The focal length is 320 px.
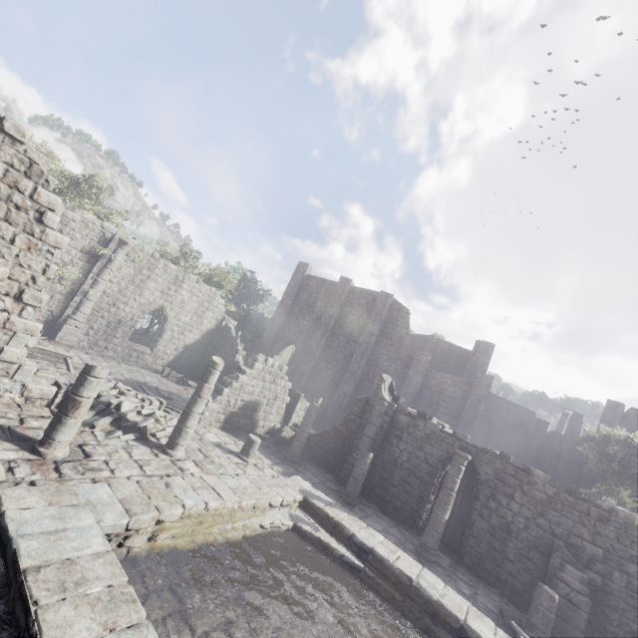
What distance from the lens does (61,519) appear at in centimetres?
541

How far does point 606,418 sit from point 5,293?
42195 millimetres

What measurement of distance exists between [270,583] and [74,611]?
13.9ft

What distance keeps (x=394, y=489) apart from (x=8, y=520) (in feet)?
46.8

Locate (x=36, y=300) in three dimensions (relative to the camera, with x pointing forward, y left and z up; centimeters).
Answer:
(878, 778, 51)

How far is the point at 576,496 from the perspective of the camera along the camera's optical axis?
12188 mm

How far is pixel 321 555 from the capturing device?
910 centimetres

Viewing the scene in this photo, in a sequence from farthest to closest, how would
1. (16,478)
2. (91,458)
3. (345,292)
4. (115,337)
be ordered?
(345,292)
(115,337)
(91,458)
(16,478)

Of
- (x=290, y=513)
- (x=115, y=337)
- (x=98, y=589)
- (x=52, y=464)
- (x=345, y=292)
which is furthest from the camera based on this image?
(x=345, y=292)

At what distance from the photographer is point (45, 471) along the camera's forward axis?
6922 millimetres

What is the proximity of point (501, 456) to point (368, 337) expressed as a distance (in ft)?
53.8

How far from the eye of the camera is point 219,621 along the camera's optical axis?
563 centimetres

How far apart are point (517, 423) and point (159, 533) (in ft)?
119

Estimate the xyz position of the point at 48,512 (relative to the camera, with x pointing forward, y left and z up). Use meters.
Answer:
(5.43, 4.60, -3.30)

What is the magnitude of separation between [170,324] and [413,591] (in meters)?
20.0

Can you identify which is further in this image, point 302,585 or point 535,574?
point 535,574

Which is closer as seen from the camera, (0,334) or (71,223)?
(0,334)

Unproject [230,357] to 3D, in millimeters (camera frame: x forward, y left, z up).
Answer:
(23859, 6599, -2871)

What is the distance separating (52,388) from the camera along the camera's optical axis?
380 inches

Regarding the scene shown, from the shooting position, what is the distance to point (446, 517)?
38.5 ft

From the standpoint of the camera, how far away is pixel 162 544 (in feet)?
22.3

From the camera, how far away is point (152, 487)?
749 centimetres
